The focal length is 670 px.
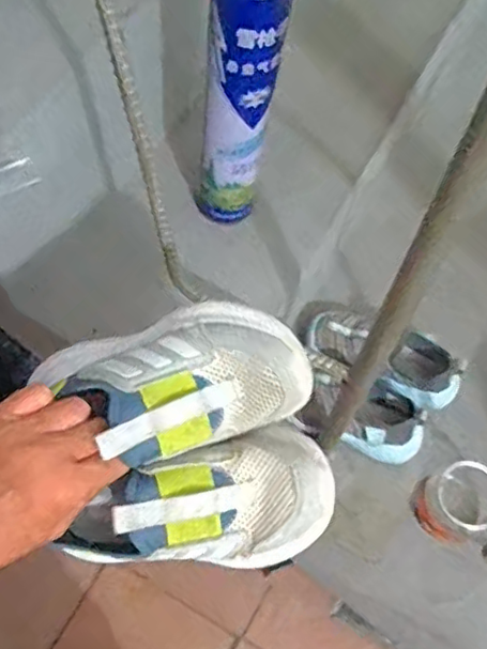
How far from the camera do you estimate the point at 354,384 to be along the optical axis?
2.120 ft

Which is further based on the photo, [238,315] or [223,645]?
[223,645]

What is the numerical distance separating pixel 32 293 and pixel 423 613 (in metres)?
0.74

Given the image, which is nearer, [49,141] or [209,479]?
[209,479]

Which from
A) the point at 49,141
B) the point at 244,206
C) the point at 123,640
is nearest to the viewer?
the point at 49,141

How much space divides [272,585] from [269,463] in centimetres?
92.2

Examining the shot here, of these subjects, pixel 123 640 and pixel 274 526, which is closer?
pixel 274 526

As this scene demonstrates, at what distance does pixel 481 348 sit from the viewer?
3.480 feet

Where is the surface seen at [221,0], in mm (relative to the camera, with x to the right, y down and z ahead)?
(-18, -249, 525)

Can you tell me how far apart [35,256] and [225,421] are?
361 millimetres

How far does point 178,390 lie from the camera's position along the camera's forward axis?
0.42 m

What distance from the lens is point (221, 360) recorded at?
1.425 feet

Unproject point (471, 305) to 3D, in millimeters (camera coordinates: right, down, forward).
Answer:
(355, -29, 1054)

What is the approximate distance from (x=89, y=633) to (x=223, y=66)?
104.7 centimetres

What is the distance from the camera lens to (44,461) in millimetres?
375

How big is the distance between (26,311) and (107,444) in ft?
1.21

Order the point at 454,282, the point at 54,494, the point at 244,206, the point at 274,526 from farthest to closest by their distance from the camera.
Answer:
the point at 454,282
the point at 244,206
the point at 274,526
the point at 54,494

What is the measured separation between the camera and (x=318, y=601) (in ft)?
4.11

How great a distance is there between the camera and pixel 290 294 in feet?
2.48

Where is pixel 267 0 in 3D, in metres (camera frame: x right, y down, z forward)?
(0.018, -0.247, 0.522)

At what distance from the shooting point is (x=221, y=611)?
48.81 inches

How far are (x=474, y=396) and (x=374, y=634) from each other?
499mm

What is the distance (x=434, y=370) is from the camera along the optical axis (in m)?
0.86
